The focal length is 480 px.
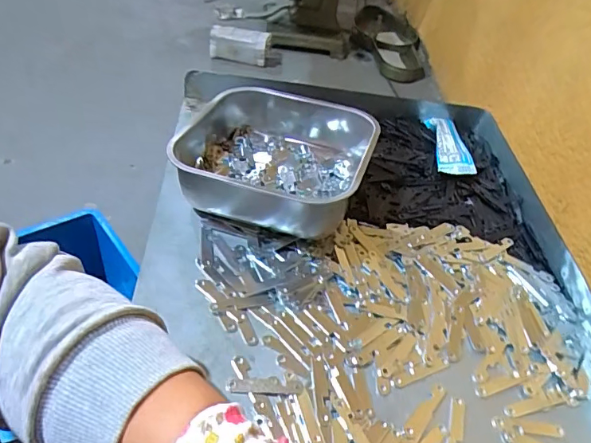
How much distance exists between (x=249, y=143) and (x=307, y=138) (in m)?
0.065

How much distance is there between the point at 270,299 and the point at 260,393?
0.084 meters

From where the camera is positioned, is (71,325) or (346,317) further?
(346,317)

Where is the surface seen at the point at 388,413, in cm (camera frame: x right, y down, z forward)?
(6.6, 13.7, 34.4)

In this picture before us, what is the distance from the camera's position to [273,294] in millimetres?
403

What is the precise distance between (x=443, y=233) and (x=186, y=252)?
0.254 m

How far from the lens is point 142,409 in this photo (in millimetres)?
242

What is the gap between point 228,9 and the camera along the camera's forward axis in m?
2.426

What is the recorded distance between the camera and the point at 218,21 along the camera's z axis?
224.2 centimetres

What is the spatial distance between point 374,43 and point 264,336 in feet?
8.300

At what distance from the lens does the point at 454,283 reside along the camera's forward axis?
0.446m

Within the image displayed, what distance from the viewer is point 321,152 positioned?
0.537 meters

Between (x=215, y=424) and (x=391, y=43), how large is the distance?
2.641m

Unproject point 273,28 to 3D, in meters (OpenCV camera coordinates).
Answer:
(-0.110, -0.973, 2.430)

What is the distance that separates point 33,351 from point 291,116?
0.376 m

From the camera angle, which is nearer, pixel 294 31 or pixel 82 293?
pixel 82 293

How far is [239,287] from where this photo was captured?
40.9cm

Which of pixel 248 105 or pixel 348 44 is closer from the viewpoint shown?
pixel 248 105

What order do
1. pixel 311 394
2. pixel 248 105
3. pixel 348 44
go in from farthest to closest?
pixel 348 44 → pixel 248 105 → pixel 311 394

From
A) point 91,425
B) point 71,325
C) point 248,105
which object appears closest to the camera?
point 91,425

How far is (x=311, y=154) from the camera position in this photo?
53.9 cm

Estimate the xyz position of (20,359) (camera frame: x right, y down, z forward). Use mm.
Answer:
(-152, 76, 267)

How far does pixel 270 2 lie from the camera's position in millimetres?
2463
